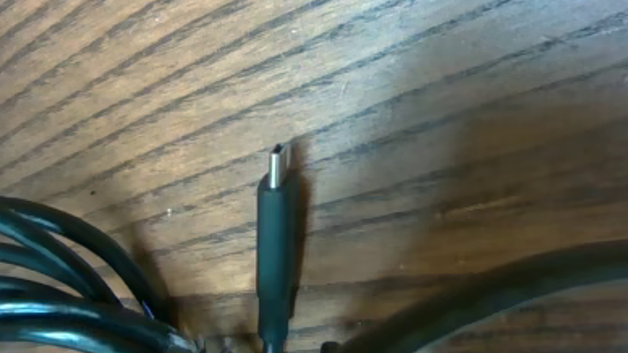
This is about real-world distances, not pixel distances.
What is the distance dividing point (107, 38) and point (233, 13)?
0.112 ft

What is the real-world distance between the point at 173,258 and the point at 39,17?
0.069m

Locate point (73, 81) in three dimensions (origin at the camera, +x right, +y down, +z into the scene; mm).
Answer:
(-60, -23, 125)

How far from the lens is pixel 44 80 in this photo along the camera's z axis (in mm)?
128

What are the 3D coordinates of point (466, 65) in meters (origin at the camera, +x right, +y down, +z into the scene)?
(0.027, -0.019, 0.094)

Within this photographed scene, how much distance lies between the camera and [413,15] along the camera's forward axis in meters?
0.096

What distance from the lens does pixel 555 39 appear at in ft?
0.293

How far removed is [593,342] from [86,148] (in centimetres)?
11.5

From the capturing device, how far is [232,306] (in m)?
0.119

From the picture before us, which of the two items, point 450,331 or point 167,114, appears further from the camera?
point 167,114

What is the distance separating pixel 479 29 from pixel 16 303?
106mm

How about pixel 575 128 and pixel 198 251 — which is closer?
pixel 575 128

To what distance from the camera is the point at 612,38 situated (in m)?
0.087

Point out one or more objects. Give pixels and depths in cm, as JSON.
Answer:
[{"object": "silver-tipped plug", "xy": [274, 227], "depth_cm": 10.6}]

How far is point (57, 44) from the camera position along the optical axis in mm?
125

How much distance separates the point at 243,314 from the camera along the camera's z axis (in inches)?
4.64

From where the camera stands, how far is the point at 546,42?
9.0 centimetres
